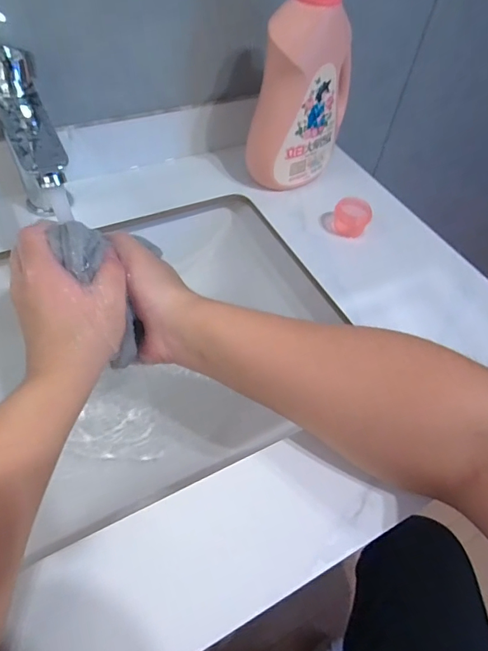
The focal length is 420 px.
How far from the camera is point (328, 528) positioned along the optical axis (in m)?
0.301

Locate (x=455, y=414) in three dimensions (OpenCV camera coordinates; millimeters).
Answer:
(131, 55, 261)

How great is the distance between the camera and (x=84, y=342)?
1.041 ft

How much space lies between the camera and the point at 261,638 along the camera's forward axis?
0.885 m

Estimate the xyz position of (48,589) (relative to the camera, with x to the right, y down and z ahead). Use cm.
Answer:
(-12.3, 16.6, 26.5)

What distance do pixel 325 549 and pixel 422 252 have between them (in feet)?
1.100

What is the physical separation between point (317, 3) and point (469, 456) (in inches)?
16.57

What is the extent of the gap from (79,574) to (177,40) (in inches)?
20.75

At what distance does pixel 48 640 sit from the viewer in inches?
9.86

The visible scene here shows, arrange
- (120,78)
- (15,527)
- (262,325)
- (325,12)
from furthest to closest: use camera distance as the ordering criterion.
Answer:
1. (120,78)
2. (325,12)
3. (262,325)
4. (15,527)

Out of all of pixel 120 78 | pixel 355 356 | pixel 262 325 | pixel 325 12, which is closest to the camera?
pixel 355 356

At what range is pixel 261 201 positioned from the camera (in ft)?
1.704

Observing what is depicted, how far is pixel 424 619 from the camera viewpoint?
1.895 feet

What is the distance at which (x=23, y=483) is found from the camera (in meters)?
0.255

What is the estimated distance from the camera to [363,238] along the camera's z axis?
0.488m

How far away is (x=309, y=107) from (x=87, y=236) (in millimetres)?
284

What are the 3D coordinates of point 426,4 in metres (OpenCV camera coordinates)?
(0.259, -0.454, 0.597)

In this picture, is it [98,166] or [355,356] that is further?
[98,166]

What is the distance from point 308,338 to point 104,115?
1.207 feet

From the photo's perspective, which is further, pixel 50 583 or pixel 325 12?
pixel 325 12

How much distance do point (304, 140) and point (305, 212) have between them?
0.265 ft

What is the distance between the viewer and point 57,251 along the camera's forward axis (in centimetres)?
32.9

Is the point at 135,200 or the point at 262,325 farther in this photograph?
the point at 135,200
